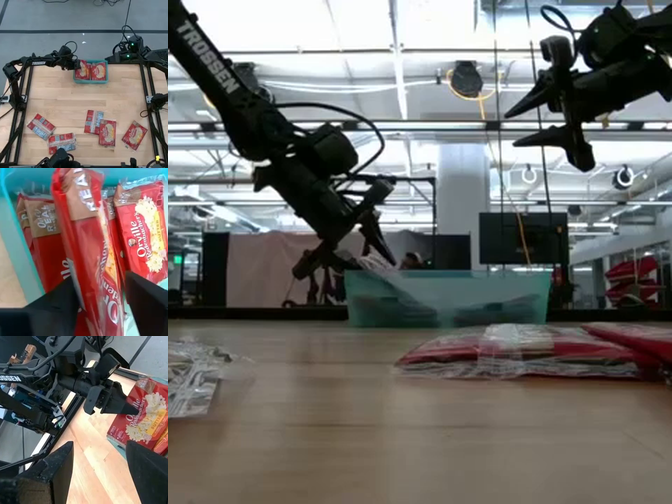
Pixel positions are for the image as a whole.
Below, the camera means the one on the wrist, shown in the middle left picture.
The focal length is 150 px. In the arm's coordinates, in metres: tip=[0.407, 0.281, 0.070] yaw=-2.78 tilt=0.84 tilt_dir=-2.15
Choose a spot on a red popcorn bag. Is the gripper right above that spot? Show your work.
Red popcorn bag: pixel (88, 243)
Where the gripper would land: (103, 279)
Offset right in the picture: about -0.029 m
Offset up in the picture: about 0.022 m
Picture right, in the arm's axes = (cos(yaw), sin(yaw)) = (cos(-2.78), sin(-2.78)) = (-0.935, -0.354)
Picture up, in the arm's axes = (-sin(yaw), cos(yaw)) = (0.354, -0.935)
Move = offset right * picture right + offset up * picture up = -0.029 * (-0.935, -0.354) + 0.022 * (0.354, -0.935) = (0.035, -0.010) m
Target = tip + move = (0.407, 0.281) + (0.035, -0.010) = (0.442, 0.271) m
Distance to move = sqrt(0.035^2 + (-0.010)^2) = 0.036 m
Lined up (within 0.02 m)? 0.036 >= 0.02, so no
